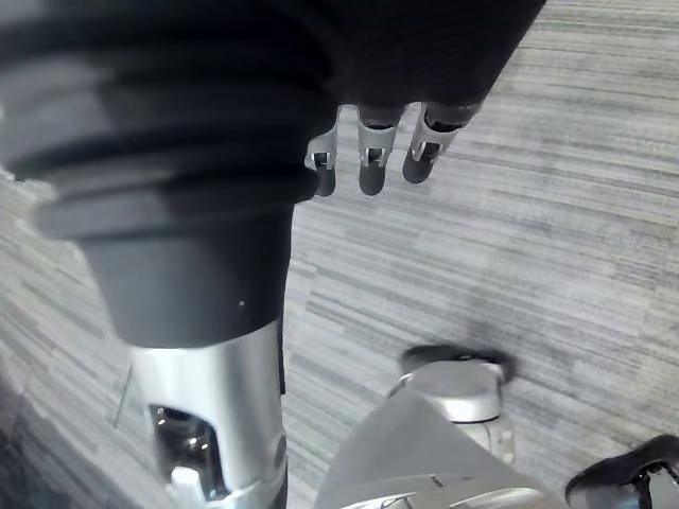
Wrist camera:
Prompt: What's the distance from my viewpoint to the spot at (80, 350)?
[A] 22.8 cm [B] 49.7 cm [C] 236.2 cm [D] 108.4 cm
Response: [D] 108.4 cm

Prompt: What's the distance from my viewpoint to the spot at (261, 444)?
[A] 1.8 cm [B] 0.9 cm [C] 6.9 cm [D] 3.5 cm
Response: [C] 6.9 cm

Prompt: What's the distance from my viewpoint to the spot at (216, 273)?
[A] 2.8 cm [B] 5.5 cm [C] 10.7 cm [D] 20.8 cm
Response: [B] 5.5 cm

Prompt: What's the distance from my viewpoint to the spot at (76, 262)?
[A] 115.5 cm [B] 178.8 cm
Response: [A] 115.5 cm

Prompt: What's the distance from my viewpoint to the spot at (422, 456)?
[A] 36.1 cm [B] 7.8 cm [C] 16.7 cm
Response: [C] 16.7 cm

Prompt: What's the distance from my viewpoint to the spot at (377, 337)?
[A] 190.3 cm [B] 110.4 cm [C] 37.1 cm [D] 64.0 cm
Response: [D] 64.0 cm

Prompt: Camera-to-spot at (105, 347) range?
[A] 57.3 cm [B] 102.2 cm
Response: [B] 102.2 cm

